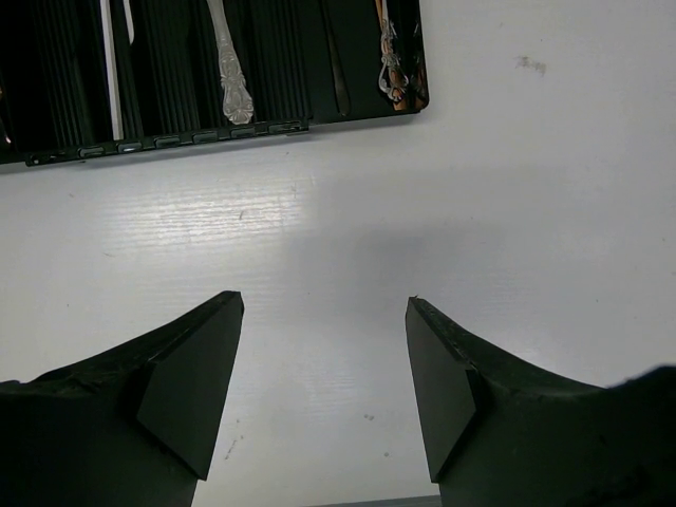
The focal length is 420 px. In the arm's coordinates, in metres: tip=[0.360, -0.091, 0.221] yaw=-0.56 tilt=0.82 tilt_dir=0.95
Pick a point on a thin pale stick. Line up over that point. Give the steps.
Thin pale stick: at (110, 64)
Going straight down, the gripper lands at: (316, 261)
Offset right in the image ≈ -0.162 m
Offset up in the image ≈ 0.156 m
Image right, in the arm's axes = (cos(yaw), sin(yaw)) = (cos(-0.56), sin(-0.56)) = (0.847, -0.531)
Image up, in the arm's axes = (-sin(yaw), cos(yaw)) = (0.531, 0.847)
Move = offset right * image right + offset up * image up = -0.162 * (0.847, -0.531) + 0.156 * (0.531, 0.847) = (-0.054, 0.218) m
Goal = tip + move = (0.360, -0.091) + (-0.054, 0.218) = (0.306, 0.127) m
Distance to move = sqrt((-0.054)^2 + 0.218^2) = 0.225 m
Lined up before moving (within 0.02 m)? 0.225 >= 0.02, so no
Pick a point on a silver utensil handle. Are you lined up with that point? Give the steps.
Silver utensil handle: at (230, 80)
Going straight down, the gripper lands at: (316, 261)
Offset right in the image ≈ -0.068 m
Offset up in the image ≈ 0.146 m
Image right, in the arm's axes = (cos(yaw), sin(yaw)) = (cos(-0.56), sin(-0.56)) = (0.847, -0.531)
Image up, in the arm's axes = (-sin(yaw), cos(yaw)) = (0.531, 0.847)
Move = offset right * image right + offset up * image up = -0.068 * (0.847, -0.531) + 0.146 * (0.531, 0.847) = (0.020, 0.160) m
Goal = tip + move = (0.360, -0.091) + (0.020, 0.160) = (0.380, 0.069) m
Distance to move = sqrt(0.020^2 + 0.160^2) = 0.161 m
Lined up (within 0.02 m)? 0.161 >= 0.02, so no
